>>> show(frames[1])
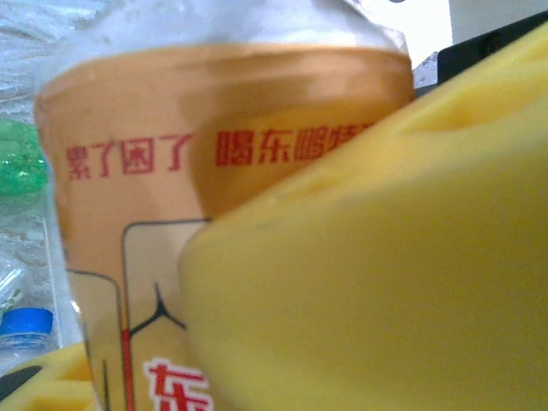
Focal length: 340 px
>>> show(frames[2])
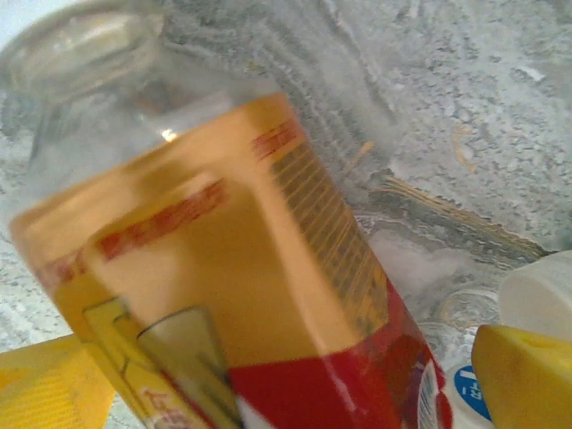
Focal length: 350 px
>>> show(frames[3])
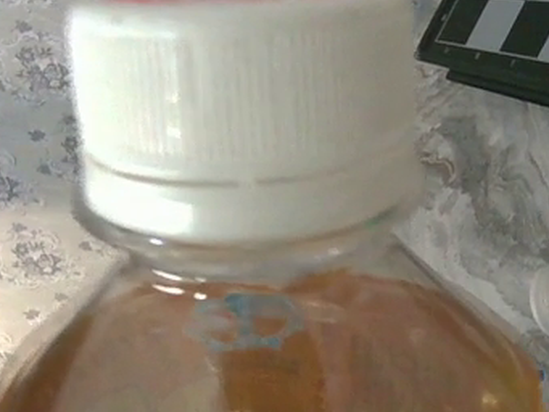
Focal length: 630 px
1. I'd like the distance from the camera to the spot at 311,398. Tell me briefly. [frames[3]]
Close to 0.07 m.
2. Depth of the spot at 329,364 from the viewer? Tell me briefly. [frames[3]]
Estimated at 0.07 m.
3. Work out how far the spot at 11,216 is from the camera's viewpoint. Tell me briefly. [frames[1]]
Estimated at 0.28 m.
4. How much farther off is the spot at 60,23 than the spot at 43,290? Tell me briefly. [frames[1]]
Just about 0.13 m.
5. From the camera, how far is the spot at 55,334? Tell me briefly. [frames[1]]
Approximately 0.23 m.
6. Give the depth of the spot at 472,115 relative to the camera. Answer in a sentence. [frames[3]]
Its depth is about 0.50 m.
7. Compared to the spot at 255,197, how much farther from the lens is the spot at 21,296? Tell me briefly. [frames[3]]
Around 0.56 m deeper.
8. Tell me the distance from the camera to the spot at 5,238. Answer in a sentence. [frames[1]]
Its depth is about 0.27 m.
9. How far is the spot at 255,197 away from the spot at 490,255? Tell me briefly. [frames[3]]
Roughly 0.39 m in a straight line.
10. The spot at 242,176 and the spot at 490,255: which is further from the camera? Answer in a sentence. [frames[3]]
That would be the spot at 490,255.
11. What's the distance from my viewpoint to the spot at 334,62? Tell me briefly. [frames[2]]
Somewhere near 0.10 m.
